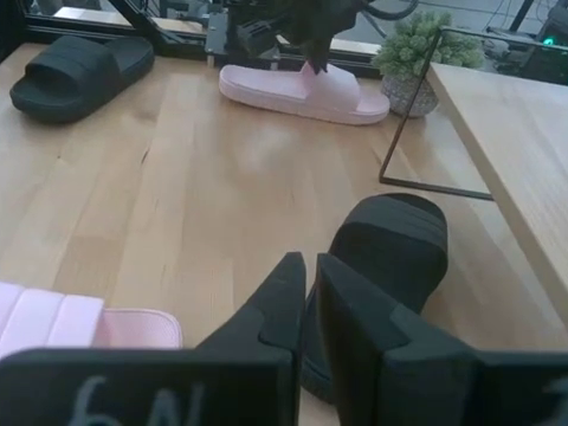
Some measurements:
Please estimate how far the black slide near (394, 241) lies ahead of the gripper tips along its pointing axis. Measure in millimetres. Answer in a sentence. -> Along the tool axis, the black slide near (394, 241) sits beyond the tool tip by 185 mm.
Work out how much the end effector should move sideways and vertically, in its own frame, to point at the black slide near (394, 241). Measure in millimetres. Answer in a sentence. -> To center the black slide near (394, 241) on the tool axis, the gripper moves 85 mm to the right and 75 mm down.
